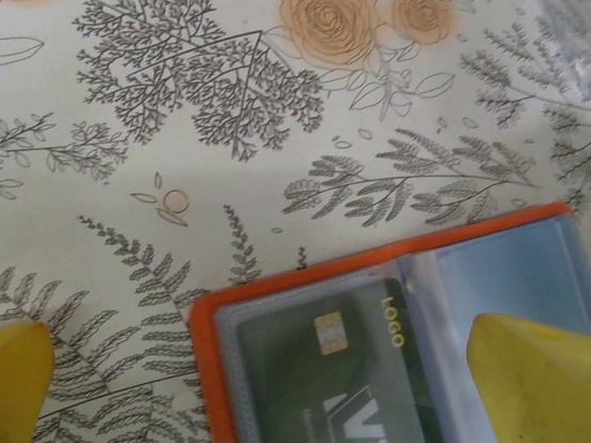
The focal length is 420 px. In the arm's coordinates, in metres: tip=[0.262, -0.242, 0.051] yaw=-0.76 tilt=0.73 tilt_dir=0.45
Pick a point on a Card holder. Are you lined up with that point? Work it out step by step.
Card holder: at (489, 266)
Where the gripper would land if lowered vertically: (229, 326)
Gap right in the image ~ 0.090 m
Gap up in the image ~ 0.016 m
Image right, in the arm's axes = (cos(yaw), sin(yaw)) = (cos(-0.76), sin(-0.76)) = (0.725, -0.689)
Image up, in the arm's axes = (-sin(yaw), cos(yaw)) = (0.689, 0.725)
Move = gap right * image right + gap up * image up = 0.090 * (0.725, -0.689) + 0.016 * (0.689, 0.725) = (0.076, -0.050) m
New position = tip + move = (0.262, -0.242) + (0.076, -0.050) = (0.338, -0.292) m
Distance to move = sqrt(0.076**2 + (-0.050)**2) = 0.091 m
Lined up (within 0.02 m)? 0.091 >= 0.02, so no
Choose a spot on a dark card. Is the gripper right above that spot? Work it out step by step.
Dark card: at (333, 373)
Where the gripper would land if lowered vertically: (229, 326)
Gap right in the image ~ 0.031 m
Gap up in the image ~ -0.014 m
Image right, in the arm's axes = (cos(yaw), sin(yaw)) = (cos(-0.76), sin(-0.76)) = (0.725, -0.689)
Image up, in the arm's axes = (-sin(yaw), cos(yaw)) = (0.689, 0.725)
Move = gap right * image right + gap up * image up = 0.031 * (0.725, -0.689) + (-0.014) * (0.689, 0.725) = (0.013, -0.032) m
New position = tip + move = (0.262, -0.242) + (0.013, -0.032) = (0.275, -0.274) m
Distance to move = sqrt(0.013**2 + (-0.032)**2) = 0.035 m
Lined up (within 0.02 m)? 0.035 >= 0.02, so no
